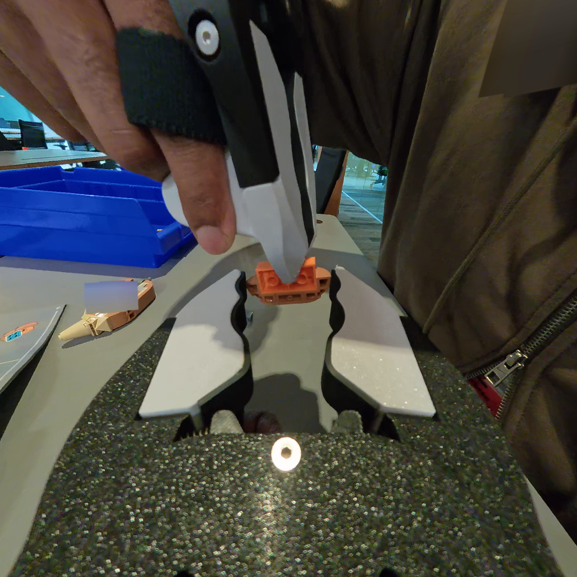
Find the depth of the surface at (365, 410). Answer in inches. Close to 2.6 inches.
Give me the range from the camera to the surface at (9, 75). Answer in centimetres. Depth: 7.8 centimetres.
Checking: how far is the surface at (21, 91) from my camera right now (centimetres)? Looks like 8.2 centimetres.
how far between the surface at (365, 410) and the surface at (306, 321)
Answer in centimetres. Around 21.4 centimetres, point to point.
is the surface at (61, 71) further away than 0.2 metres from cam no
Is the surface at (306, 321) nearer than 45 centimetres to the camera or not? yes
